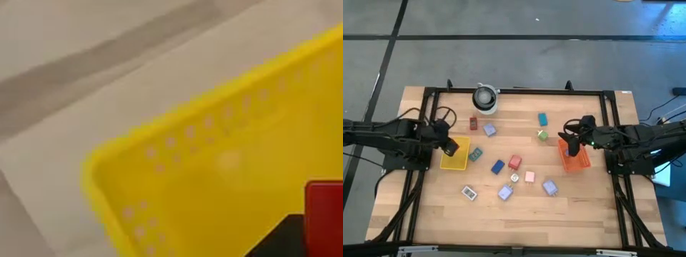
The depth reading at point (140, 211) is 19.7 cm.
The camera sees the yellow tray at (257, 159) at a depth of 21.1 cm.
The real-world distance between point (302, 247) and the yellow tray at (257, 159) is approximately 12.9 cm.
